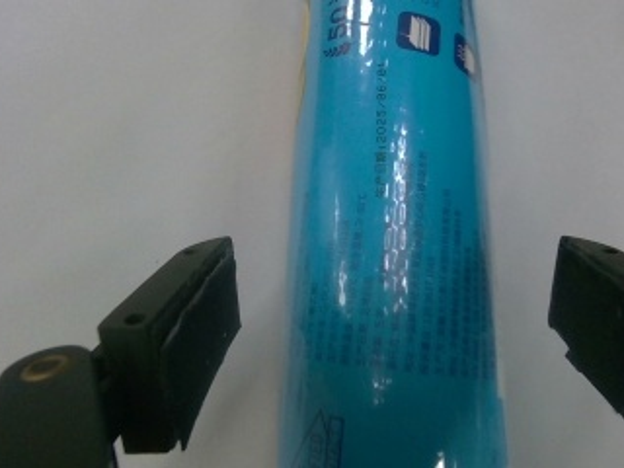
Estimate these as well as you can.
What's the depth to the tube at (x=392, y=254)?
9.6 centimeters

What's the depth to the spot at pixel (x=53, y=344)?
13.9 centimeters

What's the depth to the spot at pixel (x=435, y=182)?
10.0 centimeters

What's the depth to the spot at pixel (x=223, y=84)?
16.5 centimeters

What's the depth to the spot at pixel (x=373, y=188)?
10.0 centimeters

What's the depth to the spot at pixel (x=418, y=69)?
10.7 centimeters

